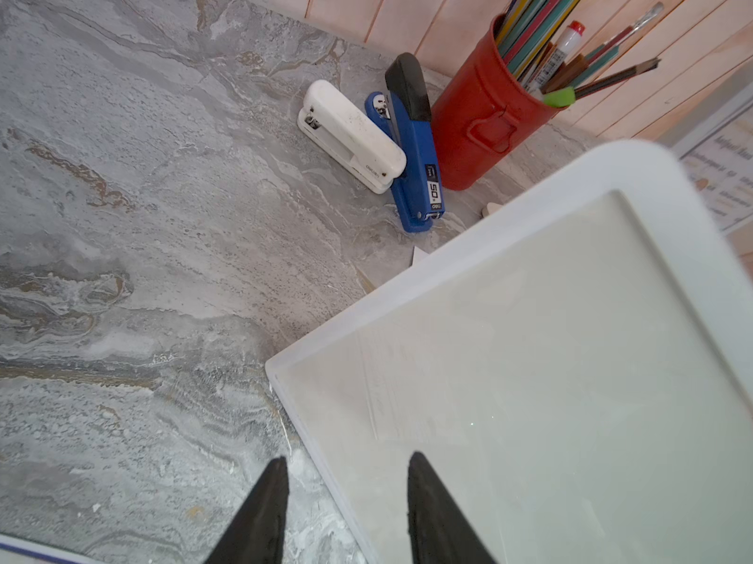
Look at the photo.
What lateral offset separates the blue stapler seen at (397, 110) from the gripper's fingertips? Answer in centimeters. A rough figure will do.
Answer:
Estimate: 5 cm to the right.
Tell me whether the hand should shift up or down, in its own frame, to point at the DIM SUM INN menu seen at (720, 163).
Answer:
Move the gripper up.
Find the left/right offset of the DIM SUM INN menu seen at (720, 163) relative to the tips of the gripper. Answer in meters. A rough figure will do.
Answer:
I'd say 0.26 m to the right.
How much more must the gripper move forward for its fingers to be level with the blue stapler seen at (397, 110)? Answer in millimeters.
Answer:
Around 275 mm forward.
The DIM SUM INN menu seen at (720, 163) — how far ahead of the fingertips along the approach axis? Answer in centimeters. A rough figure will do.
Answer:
That'd be 17 cm.
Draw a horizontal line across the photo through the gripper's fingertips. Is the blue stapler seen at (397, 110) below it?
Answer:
No.
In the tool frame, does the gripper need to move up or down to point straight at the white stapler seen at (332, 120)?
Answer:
Shift up.
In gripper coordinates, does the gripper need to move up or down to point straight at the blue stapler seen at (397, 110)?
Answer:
Move the gripper up.
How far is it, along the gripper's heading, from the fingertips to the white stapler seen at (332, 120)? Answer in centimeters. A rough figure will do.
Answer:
24 cm more.
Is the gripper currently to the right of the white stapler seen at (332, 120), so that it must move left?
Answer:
Yes.
